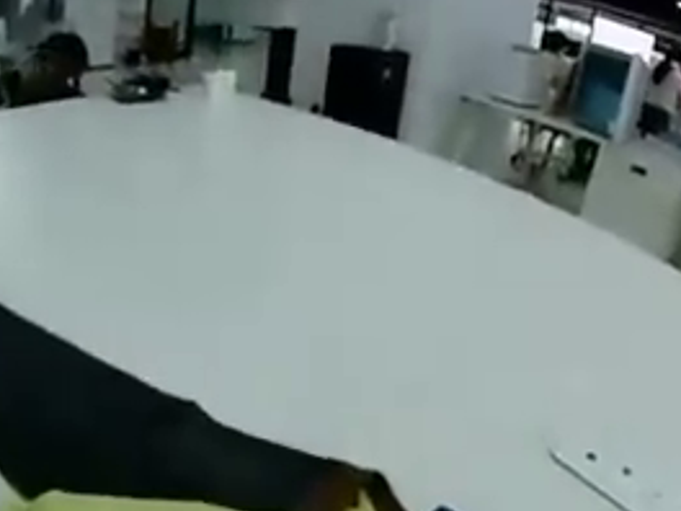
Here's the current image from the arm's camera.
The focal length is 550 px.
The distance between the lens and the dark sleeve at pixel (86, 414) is 14 inches.
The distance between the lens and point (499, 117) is 126 inches.
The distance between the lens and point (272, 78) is 145 inches.
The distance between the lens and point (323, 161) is 41 inches.
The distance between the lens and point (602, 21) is 171 inches.
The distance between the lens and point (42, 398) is 15 inches.
